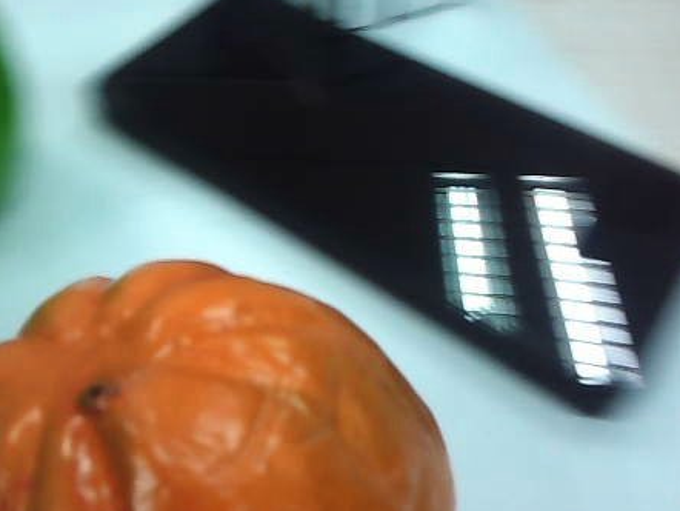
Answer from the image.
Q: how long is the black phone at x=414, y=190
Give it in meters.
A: approx. 0.165 meters
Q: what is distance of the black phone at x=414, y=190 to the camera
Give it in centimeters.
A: approx. 18.5 centimeters
